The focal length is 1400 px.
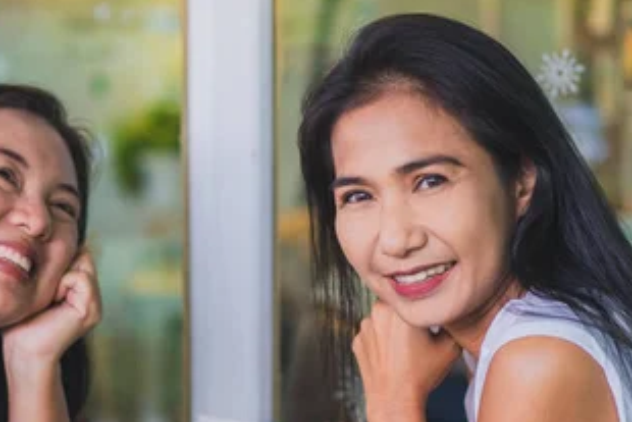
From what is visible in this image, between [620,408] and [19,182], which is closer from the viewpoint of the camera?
[620,408]

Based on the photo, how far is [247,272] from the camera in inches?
78.7

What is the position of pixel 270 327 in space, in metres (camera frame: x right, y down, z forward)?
(-0.07, 0.17, 2.02)

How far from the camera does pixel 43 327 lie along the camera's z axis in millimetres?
1653

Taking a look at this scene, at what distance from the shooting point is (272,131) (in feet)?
6.59

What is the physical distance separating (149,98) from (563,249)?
0.97m

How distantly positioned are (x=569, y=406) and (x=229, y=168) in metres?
0.84

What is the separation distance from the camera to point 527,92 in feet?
4.60

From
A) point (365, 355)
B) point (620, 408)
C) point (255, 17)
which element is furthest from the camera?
point (255, 17)

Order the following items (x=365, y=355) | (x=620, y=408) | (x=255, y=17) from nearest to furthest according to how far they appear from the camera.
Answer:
(x=620, y=408), (x=365, y=355), (x=255, y=17)

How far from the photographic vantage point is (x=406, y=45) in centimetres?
142

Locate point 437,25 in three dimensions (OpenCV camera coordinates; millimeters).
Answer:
(120, -184, 1413)

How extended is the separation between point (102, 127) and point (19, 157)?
646 millimetres

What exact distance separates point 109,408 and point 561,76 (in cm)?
90

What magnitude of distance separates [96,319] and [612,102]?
1088 mm

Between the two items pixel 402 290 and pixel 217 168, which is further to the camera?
pixel 217 168

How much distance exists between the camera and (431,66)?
1.41 m

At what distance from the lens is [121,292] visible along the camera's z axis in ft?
7.43

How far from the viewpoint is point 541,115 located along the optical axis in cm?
140

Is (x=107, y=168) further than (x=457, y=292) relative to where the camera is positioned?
Yes

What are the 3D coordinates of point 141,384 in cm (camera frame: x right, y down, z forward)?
(-29, 28, 228)

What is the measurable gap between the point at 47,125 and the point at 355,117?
41 centimetres

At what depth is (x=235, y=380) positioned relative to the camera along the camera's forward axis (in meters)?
2.01
